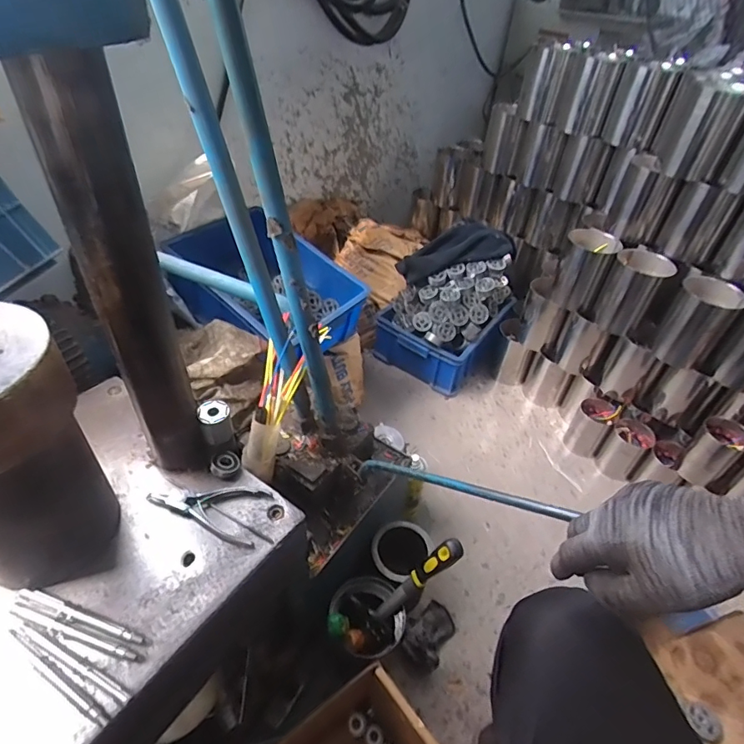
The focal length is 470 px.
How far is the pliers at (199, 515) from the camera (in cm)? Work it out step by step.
Edges: (146, 498), (273, 498)
True span across the view ≈ 14.6 cm
Span in the image = 273 - 146 = 127 px
Depth = focal length * true span / span in the image = 470 * 14.6 / 127 = 54.0 cm
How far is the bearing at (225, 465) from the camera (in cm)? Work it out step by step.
Edges: (209, 465), (241, 465)
True span across the view ≈ 4.0 cm
Span in the image = 241 - 209 = 32 px
Depth = focal length * true span / span in the image = 470 * 4.0 / 32 = 58.8 cm
